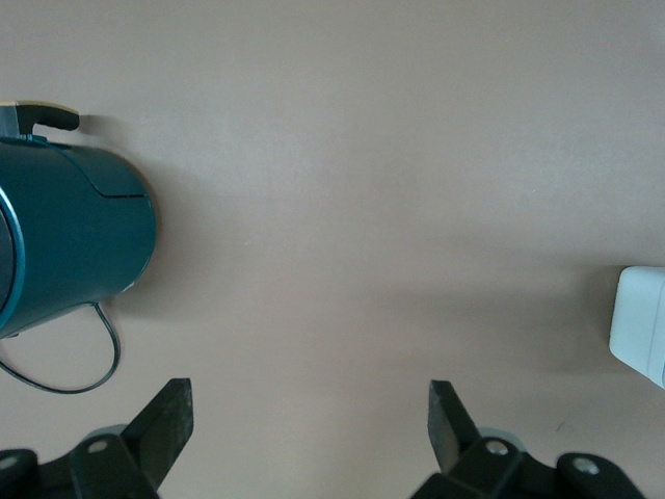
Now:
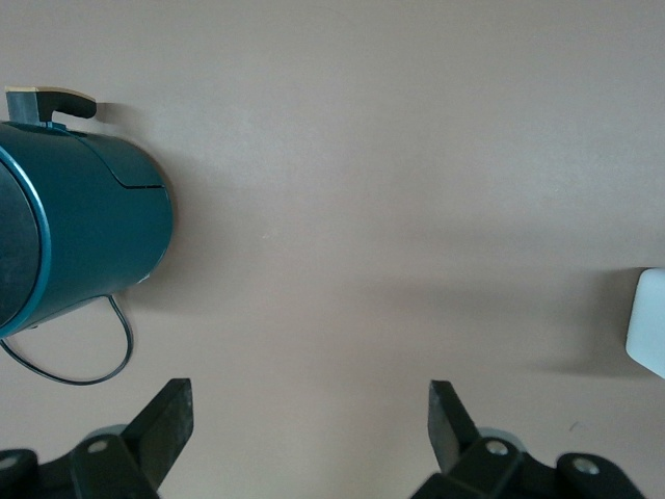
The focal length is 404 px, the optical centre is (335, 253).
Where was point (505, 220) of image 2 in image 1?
[484, 222]
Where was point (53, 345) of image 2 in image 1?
[41, 355]
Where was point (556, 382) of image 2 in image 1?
[541, 382]
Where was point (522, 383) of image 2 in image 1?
[507, 383]
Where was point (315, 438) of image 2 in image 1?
[302, 442]
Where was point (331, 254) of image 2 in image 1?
[314, 258]
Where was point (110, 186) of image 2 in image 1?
[89, 196]
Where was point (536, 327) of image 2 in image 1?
[519, 328]
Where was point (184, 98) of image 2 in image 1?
[165, 108]
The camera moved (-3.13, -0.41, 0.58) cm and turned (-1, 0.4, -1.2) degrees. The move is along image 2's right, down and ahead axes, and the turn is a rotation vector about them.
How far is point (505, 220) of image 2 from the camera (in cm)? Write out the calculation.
Match in image 1: (484, 222)
Lens distortion: small
Without the rotation = (484, 222) rotated by (1, -0.4, 1.2) degrees = (482, 218)
Shift in x = 482 - 505 = -23 px
Pixels from centre = 482 - 335 = 147 px
Depth = (focal length * move right - pixels from centre * move ahead) / shift = (404 * (-3.13) - 147 * 0.58) / (-23) = (-1264.52 - 85.26) / (-23) = -1349.78 / (-23) = 58.7 cm
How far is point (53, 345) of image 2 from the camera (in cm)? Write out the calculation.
Match in image 1: (41, 355)
Lens distortion: small
Without the rotation = (41, 355) rotated by (1, -0.4, 1.2) degrees = (36, 342)
Shift in x = 36 - 53 = -17 px
Pixels from centre = 36 - 335 = -299 px
Depth = (focal length * move right - pixels from centre * move ahead) / shift = (404 * (-3.13) - (-299) * 0.58) / (-17) = (-1264.52 - (-173.42)) / (-17) = -1091.1 / (-17) = 64.2 cm
